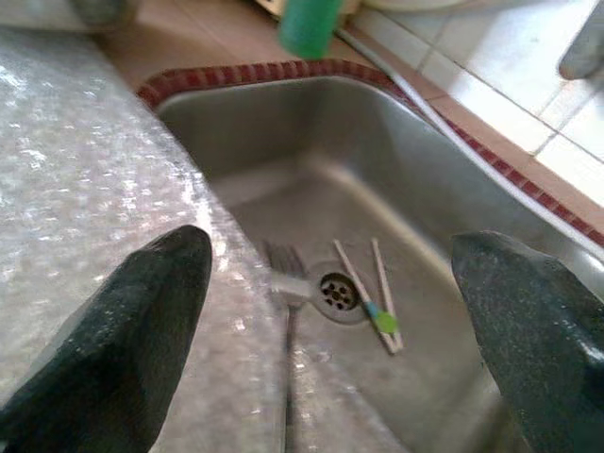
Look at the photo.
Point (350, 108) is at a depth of 470 mm.
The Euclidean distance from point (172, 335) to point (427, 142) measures 419 mm.
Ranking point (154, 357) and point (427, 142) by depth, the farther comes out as point (427, 142).
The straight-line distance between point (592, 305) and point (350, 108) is 435 mm.
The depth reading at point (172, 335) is 74 mm.
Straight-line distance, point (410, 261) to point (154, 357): 442 mm.
